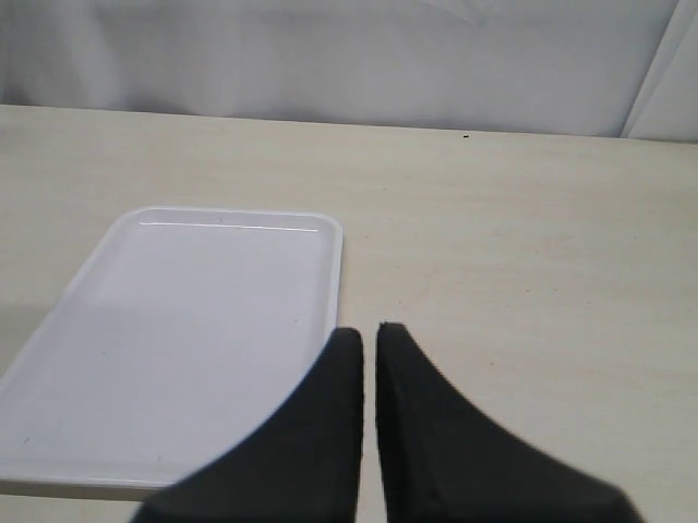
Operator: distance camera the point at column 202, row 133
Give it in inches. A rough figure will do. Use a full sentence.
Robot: Relative to the camera, the point at column 202, row 133 sits at a depth of 27 in.
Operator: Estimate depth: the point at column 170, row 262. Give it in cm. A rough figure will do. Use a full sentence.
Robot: Relative to the camera, the point at column 170, row 262 sits at a depth of 47 cm.
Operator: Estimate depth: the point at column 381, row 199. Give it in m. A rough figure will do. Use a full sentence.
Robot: Seen from the camera, the point at column 381, row 199 lies at a depth of 0.57 m.
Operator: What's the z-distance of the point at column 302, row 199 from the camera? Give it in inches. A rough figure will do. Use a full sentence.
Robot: Measured from the camera, the point at column 302, row 199 is 22 in away.
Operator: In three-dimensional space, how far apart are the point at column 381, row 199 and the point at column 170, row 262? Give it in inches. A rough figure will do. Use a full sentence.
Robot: The vector from the point at column 381, row 199 to the point at column 170, row 262 has a length of 9 in.
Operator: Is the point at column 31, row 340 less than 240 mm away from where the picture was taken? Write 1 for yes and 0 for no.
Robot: 0
